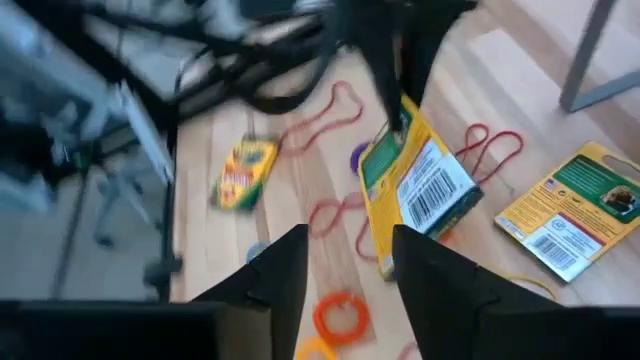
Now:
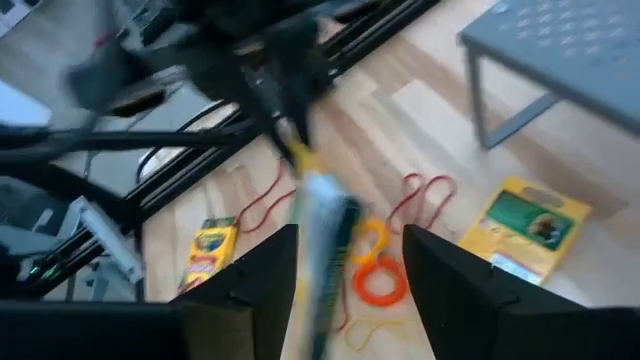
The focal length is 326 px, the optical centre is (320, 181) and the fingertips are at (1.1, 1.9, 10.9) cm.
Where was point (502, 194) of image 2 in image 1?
[577, 159]
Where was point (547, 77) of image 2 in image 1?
out of view
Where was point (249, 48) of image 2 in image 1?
out of view
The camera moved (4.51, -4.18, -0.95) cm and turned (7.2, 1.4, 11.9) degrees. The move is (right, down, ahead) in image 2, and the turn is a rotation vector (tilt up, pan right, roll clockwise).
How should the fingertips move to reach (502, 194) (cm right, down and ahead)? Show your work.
Same point in image 1: (577, 159)
Lens distortion: small
Without the rotation = (577, 159) rotated by (-7.2, -1.4, -11.9) degrees = (556, 149)
Shift in x = 556 - 502 = 54 px
Pixels from centre = 556 - 320 = 236 px
Depth = (focal length * move right - pixels from centre * move ahead) / shift = (326 * 4.51 - 236 * (-0.95)) / 54 = (1470.26 - (-224.2)) / 54 = 1694.46 / 54 = 31.4 cm
Right of the camera = (x - centre x) * depth / focal length = (502 - 320) * 31.4 / 326 = 17.5 cm
Down from the camera = (y - centre y) * depth / focal length = (194 - 181) * 31.4 / 326 = 1.3 cm
From the fingertips = (right, down, depth) - fingertips = (17.5, 1.3, 31.4) - (1.1, 1.9, 10.9) = (16.4, -0.6, 20.5) cm
If I closed now, would that point be between the fingertips? no
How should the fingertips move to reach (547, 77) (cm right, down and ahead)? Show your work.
Same point in image 1: out of view, so can't triangulate
Depth ~ 19.0 cm
Right of the camera ~ 13.4 cm
Down from the camera ~ -6.1 cm
From the fingertips = (right, down, depth) - fingertips = (13.4, -6.1, 19.0) - (1.1, 1.9, 10.9) = (12.3, -8.0, 8.1) cm
If I closed now, would that point be between the fingertips? no
